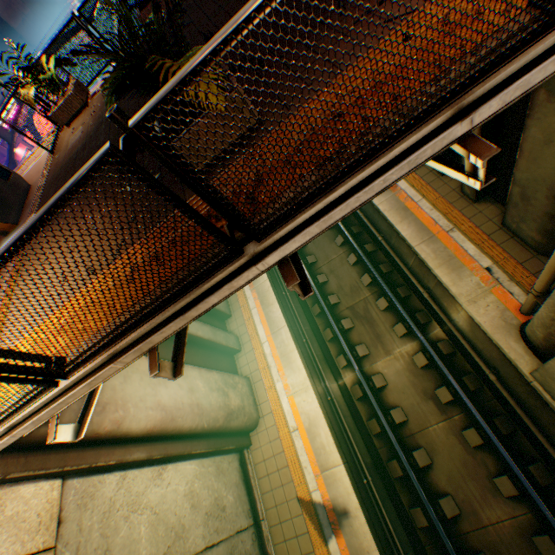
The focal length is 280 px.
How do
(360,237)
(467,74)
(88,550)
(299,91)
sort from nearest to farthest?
(467,74)
(299,91)
(88,550)
(360,237)

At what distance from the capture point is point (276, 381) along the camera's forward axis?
8.47 metres

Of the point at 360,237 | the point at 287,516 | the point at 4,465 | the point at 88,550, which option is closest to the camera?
the point at 4,465

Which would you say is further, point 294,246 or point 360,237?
point 360,237

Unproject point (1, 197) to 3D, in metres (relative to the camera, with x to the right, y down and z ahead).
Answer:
(-6.44, -1.87, 6.47)

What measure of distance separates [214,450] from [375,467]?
433cm

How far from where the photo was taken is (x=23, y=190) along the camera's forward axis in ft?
23.3

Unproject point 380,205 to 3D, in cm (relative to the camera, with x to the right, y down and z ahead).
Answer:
(337, -234, 909)

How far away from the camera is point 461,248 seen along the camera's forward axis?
734cm

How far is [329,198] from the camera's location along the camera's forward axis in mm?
2207

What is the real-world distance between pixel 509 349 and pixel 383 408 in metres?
3.47

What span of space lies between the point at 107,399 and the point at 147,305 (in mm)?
3433

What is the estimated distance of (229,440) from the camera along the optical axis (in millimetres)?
7363

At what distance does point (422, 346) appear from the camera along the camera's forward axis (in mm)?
7848

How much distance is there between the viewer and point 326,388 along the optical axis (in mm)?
8445

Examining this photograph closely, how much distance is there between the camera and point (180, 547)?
525 cm

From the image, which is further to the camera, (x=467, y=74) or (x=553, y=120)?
(x=553, y=120)

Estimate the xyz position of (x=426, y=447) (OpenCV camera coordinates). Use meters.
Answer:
(3.78, 4.33, 7.05)

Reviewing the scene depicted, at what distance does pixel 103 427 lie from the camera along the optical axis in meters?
4.59

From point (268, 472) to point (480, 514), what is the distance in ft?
16.2

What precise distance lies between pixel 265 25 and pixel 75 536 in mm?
7899

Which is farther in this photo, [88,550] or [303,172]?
[88,550]

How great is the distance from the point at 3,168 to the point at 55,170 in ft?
4.95
